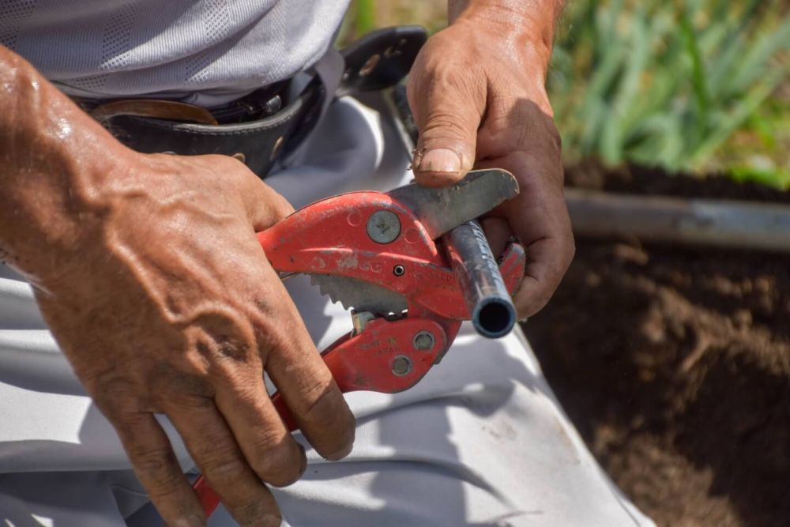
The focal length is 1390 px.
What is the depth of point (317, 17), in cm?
66.9
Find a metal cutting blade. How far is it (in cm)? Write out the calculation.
Pixel: (434, 222)
Edge pixels: (332, 301), (503, 170)
Apparent size = √((503 − 332)² + (301 − 170)²) = 215 px
Actual size ≈ 9.0 cm
Depth = focal length × actual size / apparent size = 1390 × 9.0 / 215 = 58.2 cm
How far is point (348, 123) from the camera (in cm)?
75.4
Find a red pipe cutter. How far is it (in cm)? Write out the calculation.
Pixel: (399, 278)
Edge pixels: (195, 482), (517, 188)
Apparent size = √((517 − 195)² + (482 − 188)²) = 436 px
Actual size ≈ 18.0 cm
Depth = focal length × actual size / apparent size = 1390 × 18.0 / 436 = 57.4 cm
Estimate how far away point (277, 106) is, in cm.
67.0
